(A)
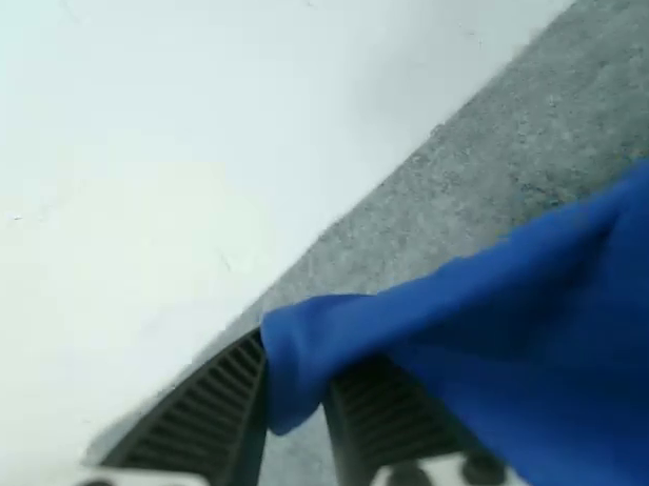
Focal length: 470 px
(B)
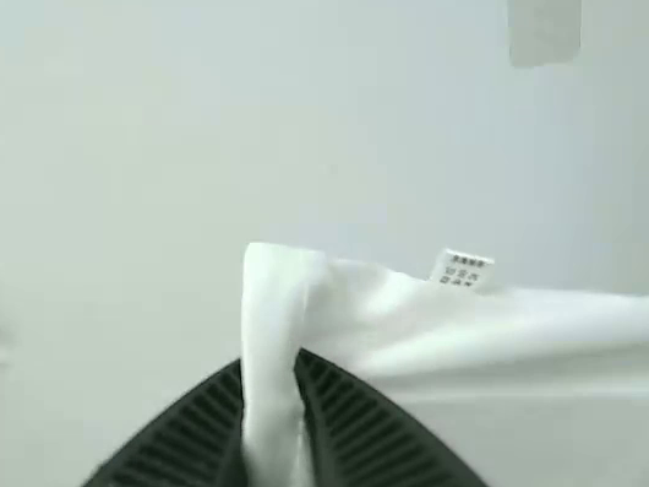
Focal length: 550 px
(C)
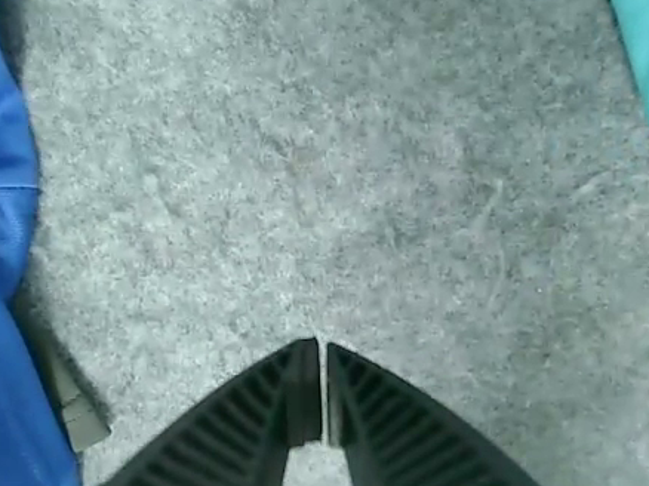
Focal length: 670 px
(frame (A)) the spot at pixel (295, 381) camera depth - 11.6 cm.
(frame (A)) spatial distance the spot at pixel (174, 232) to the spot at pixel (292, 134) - 11.0 cm.
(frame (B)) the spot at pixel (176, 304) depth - 52.7 cm.
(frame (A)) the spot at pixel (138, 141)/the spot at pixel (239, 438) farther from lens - The spot at pixel (138, 141).
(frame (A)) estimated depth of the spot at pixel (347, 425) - 9.3 cm.
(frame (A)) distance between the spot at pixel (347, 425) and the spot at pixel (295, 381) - 2.6 cm.
